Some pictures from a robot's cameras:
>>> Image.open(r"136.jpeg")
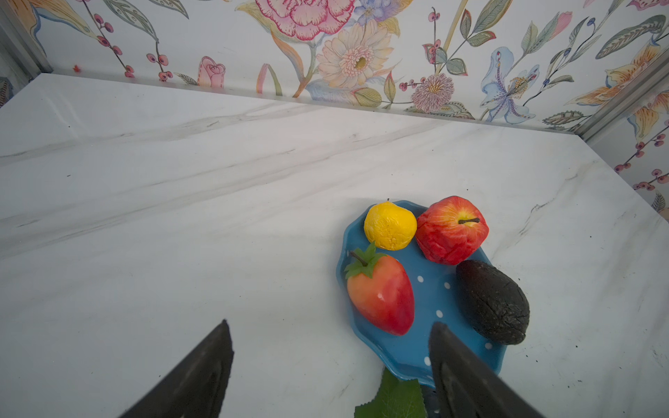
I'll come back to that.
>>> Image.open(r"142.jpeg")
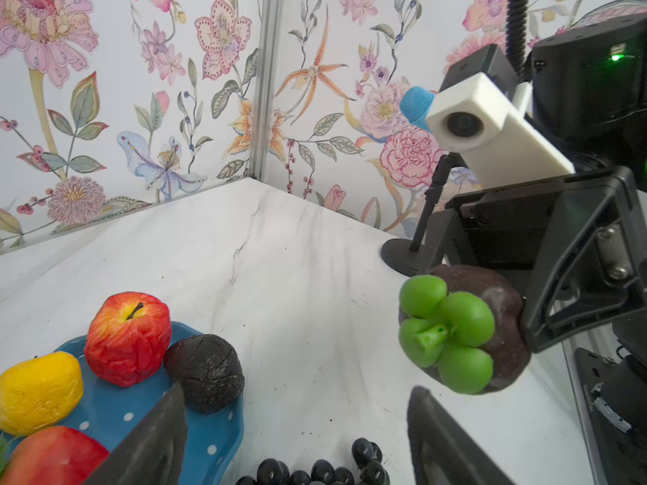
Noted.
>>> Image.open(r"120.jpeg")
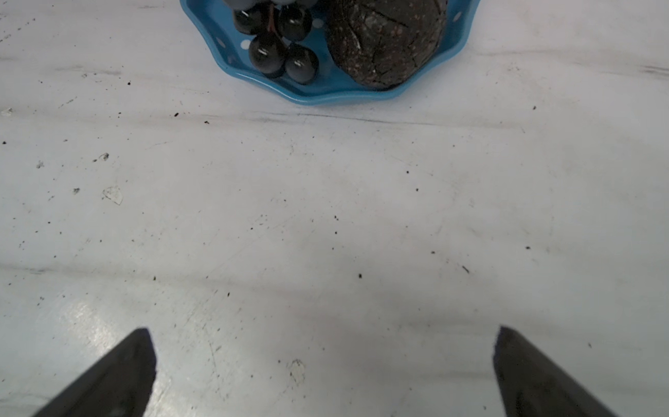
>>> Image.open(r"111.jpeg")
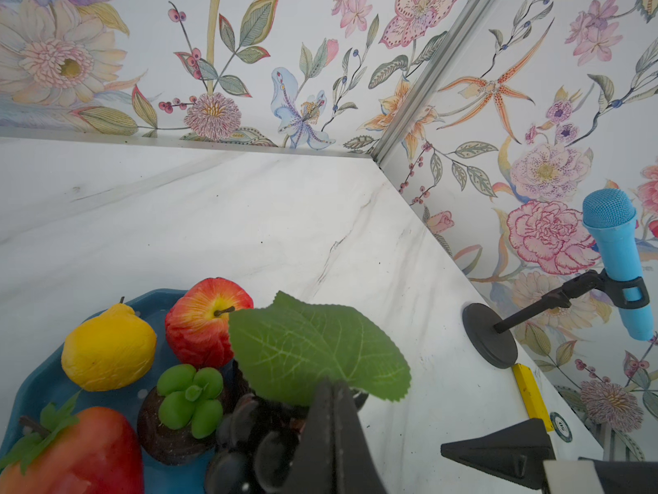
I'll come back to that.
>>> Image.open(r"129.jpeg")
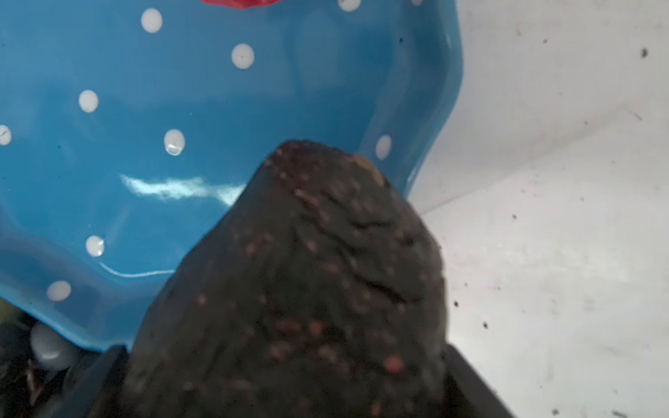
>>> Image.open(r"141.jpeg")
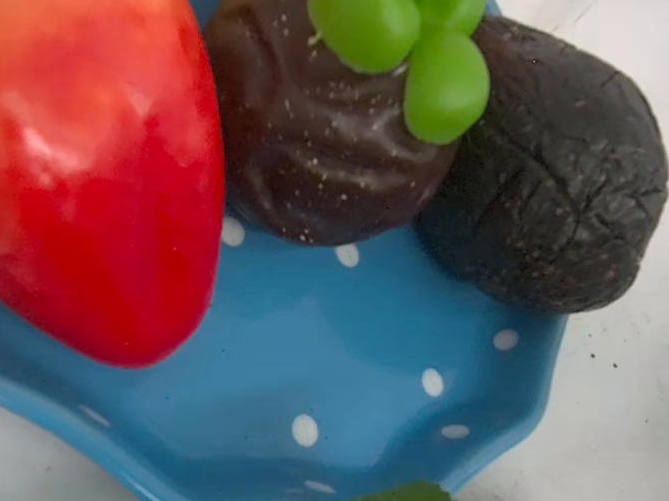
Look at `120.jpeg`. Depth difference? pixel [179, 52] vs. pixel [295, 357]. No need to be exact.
3 cm
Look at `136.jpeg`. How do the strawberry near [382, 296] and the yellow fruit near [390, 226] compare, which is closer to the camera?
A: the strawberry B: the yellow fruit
A
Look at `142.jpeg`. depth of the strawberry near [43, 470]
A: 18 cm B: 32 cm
A
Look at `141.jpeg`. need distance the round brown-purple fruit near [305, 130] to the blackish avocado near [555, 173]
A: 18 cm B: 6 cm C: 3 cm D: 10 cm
B
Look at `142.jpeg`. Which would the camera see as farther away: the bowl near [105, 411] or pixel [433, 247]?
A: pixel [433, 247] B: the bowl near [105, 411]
B
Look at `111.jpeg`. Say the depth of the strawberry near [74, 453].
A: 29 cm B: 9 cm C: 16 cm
C
